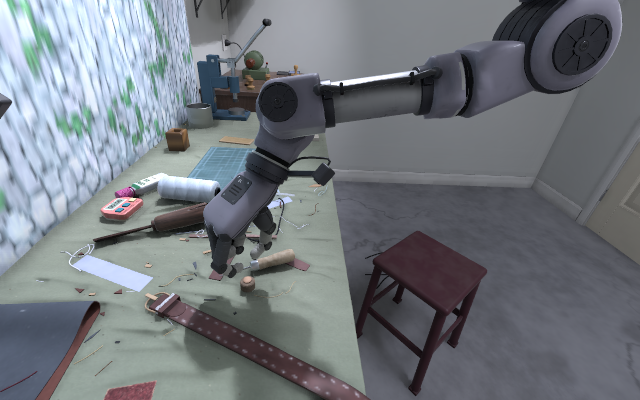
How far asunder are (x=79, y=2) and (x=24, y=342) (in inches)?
26.04

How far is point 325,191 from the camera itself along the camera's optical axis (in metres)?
0.75

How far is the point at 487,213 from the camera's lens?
6.842 ft

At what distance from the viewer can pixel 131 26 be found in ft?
2.62

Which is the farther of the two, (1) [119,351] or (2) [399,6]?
(2) [399,6]

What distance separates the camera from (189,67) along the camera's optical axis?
1.20m

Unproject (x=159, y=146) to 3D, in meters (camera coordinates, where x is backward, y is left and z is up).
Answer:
(-0.936, 0.516, 0.172)

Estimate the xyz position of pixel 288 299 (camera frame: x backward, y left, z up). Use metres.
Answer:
(-0.449, 0.049, -0.154)

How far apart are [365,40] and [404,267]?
155.0 centimetres

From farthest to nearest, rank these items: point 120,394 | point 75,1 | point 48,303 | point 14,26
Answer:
1. point 75,1
2. point 14,26
3. point 48,303
4. point 120,394

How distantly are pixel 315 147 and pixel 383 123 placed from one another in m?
1.30

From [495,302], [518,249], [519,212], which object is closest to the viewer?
[495,302]

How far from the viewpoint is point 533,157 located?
7.709 feet

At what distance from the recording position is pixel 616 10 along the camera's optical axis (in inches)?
10.89

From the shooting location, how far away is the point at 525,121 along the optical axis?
7.191 ft

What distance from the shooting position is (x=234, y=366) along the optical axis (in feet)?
1.18

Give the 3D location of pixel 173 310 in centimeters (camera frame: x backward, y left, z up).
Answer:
(-41.4, 20.9, -15.7)

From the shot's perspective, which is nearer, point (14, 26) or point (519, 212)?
point (14, 26)

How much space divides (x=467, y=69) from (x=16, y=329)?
62.8 cm

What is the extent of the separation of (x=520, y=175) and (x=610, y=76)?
2.742ft

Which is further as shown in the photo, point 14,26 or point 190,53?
point 190,53

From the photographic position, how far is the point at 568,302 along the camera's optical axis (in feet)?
4.66

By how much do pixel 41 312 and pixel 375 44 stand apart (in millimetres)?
2033
